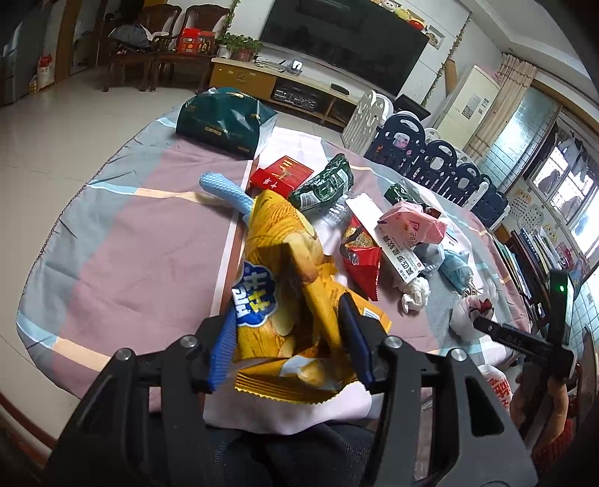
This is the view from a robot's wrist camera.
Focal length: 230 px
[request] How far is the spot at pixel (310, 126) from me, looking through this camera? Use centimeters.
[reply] I'd say 202.9 centimeters.
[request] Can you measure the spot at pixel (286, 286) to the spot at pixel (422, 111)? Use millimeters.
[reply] approx 2997 millimeters
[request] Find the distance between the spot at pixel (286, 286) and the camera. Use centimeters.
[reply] About 11.1 centimeters from the camera.
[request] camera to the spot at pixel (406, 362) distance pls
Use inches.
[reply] It's roughly 2.4 inches from the lens.
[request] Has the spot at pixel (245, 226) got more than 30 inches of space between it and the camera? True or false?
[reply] false
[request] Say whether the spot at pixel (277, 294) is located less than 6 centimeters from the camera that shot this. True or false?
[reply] false
